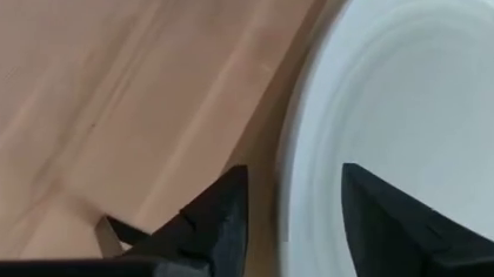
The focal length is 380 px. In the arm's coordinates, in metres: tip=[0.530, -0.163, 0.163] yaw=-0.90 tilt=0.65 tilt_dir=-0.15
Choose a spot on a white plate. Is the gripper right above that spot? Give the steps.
White plate: pixel (458, 96)
Spot straight below the gripper: (157, 157)
Offset right in the image ≈ 0.080 m
Offset up in the image ≈ 0.030 m
Image right, in the arm's axes = (cos(yaw), sin(yaw)) = (cos(-0.90), sin(-0.90)) = (0.622, -0.783)
Image up, in the arm's axes = (-sin(yaw), cos(yaw)) = (0.783, 0.622)
Move = offset right * image right + offset up * image up = 0.080 * (0.622, -0.783) + 0.030 * (0.783, 0.622) = (0.073, -0.044) m
Goal = tip + move = (0.530, -0.163) + (0.073, -0.044) = (0.603, -0.207) m
Length of the move = sqrt(0.073^2 + (-0.044)^2) = 0.085 m
Lined up (within 0.02 m)? 0.085 >= 0.02, so no
